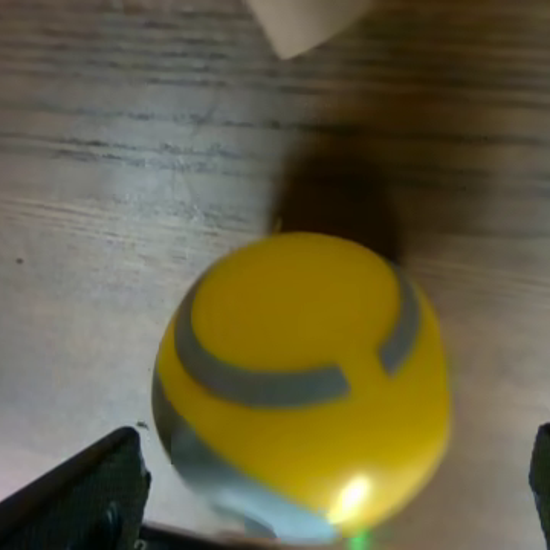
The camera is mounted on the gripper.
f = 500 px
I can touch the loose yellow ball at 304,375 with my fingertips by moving 0.5 cm left, 2.6 cm up and 1.1 cm back.
